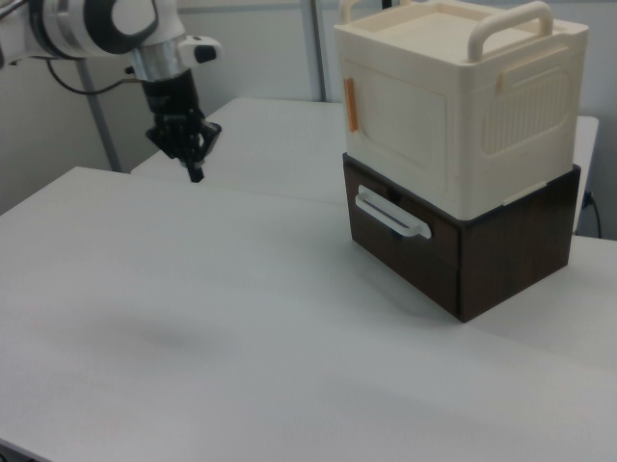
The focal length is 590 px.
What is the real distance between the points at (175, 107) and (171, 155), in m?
0.102
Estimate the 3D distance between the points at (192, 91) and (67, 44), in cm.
18.7
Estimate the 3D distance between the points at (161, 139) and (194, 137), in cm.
6.4
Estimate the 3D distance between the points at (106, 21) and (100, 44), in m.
0.030
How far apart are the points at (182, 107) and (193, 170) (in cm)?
11.6
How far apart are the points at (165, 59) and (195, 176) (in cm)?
20.0
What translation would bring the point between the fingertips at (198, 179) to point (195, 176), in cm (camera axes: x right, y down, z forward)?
-0.2, -0.3, -1.5
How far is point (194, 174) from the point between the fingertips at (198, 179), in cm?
1.8
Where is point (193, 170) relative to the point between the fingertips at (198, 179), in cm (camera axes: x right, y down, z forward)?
-0.4, -1.2, -2.1
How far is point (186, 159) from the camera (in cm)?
93.0
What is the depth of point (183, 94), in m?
0.855
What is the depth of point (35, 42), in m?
0.754
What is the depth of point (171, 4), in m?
0.801
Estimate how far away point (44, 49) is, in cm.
76.2
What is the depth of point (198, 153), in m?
0.913
